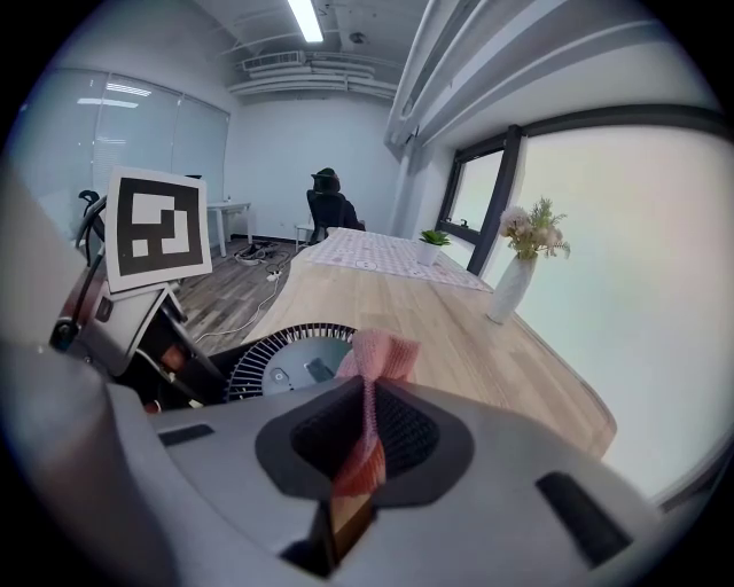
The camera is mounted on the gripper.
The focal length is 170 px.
How far is the pink cloth at x=377, y=355 from where the picture was taken?
Answer:
Looks like 4.4 inches.
Quick one: the fan at x=291, y=360 nearer the lens than point x=405, y=263? Write 1 for yes and 0 for no.
Answer:
1
Is point x=216, y=304 located more distant from the camera compared to point x=250, y=211? Write 1 for yes and 0 for no.
Answer:
0
